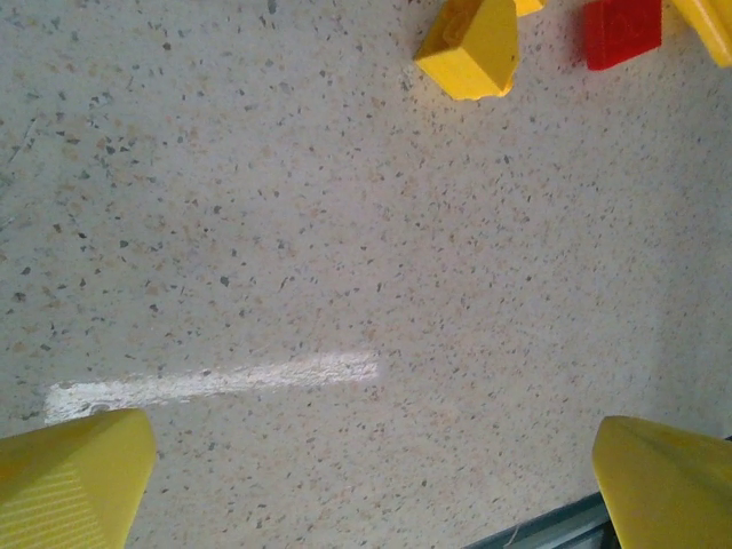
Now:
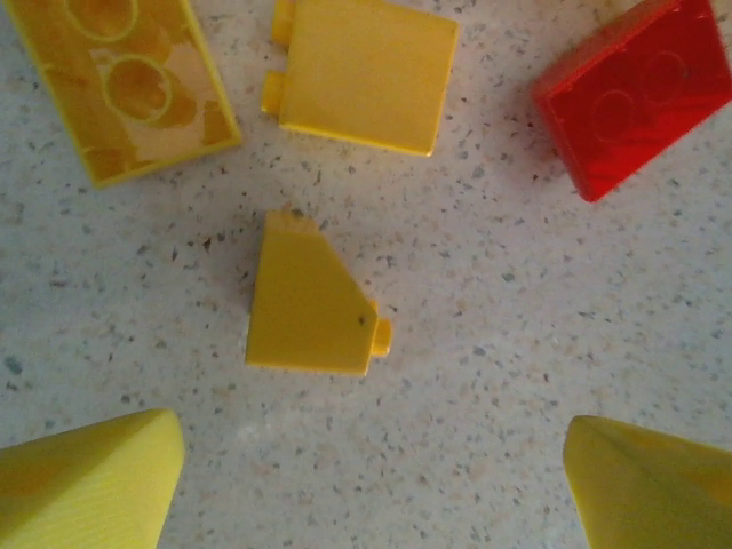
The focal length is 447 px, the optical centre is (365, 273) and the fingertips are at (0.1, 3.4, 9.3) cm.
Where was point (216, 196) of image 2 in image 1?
out of view
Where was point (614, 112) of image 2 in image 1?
[618, 28]
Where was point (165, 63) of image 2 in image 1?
out of view
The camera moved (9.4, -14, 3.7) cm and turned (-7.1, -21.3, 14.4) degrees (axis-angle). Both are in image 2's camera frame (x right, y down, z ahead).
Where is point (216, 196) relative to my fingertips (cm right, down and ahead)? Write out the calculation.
Match in image 1: out of view, so can't triangulate
Depth by eye ≈ 11.8 cm
Right of the camera = (x - centre x) × depth / focal length = (216 - 365) × 11.8 / 447 = -3.9 cm
Down from the camera = (y - centre y) × depth / focal length = (196 - 273) × 11.8 / 447 = -2.0 cm
Offset = (right, down, depth) - fingertips = (-3.9, -2.0, 11.8) - (0.1, 3.4, 9.3) = (-4.0, -5.4, 2.5) cm
Between the fingers? no
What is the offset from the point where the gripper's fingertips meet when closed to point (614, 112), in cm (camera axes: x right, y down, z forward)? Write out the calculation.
Match in image 1: (618, 28)
Lens distortion: small
With the camera's turn undone = (618, 28) rotated by (7.1, 21.3, -14.4) degrees = (835, -270)
Disparity in y = -270 - 112 = -382 px
Pixels from centre = -270 - 273 = -543 px
Depth = (focal length × move down - pixels from centre × move ahead) / disparity = (447 × (-14) - (-543) × 3.7) / (-382) = (-6258 - (-2009.1)) / (-382) = -4248.9 / (-382) = 11.1 cm
Right of the camera ≈ 6.3 cm
Down from the camera ≈ -4.1 cm
Offset = (right, down, depth) - fingertips = (6.3, -4.1, 11.1) - (0.1, 3.4, 9.3) = (6.2, -7.5, 1.8) cm
Between the fingers? no
